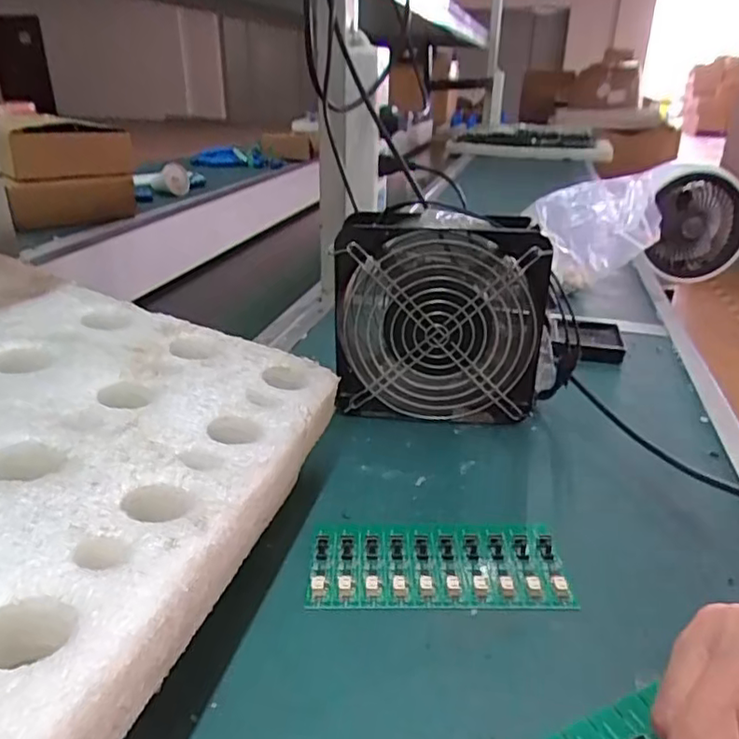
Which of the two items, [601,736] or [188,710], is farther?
[188,710]

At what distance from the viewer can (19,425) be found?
26.6 cm

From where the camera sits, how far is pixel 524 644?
28.9 centimetres

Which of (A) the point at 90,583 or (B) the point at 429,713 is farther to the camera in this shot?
(B) the point at 429,713

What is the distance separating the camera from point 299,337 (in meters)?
0.627

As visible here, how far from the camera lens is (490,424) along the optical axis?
473mm

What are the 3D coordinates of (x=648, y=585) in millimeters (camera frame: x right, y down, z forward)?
(149, 115, 325)

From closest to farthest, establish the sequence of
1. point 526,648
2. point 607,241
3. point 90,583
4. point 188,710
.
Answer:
point 90,583, point 526,648, point 188,710, point 607,241

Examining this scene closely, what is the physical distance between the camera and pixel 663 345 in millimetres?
622

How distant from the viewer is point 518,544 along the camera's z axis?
0.344 meters

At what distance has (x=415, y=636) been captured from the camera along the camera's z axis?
11.43 inches

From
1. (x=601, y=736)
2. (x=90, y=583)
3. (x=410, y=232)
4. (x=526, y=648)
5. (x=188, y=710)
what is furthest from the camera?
(x=410, y=232)

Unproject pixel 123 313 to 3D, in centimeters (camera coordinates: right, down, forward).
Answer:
(-15.7, -3.6, 38.9)

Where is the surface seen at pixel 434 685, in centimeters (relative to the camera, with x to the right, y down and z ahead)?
(2.9, 13.9, 26.7)

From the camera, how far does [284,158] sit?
73.58 inches

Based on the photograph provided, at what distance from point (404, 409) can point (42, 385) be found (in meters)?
0.255

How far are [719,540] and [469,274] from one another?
0.224 meters

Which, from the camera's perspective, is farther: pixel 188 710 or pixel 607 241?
pixel 607 241

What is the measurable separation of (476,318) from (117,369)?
24.0 centimetres

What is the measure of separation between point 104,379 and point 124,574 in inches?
5.82

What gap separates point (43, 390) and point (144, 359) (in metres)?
0.060

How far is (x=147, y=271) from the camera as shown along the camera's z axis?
117.4 cm

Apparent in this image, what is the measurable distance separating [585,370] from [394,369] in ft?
0.677
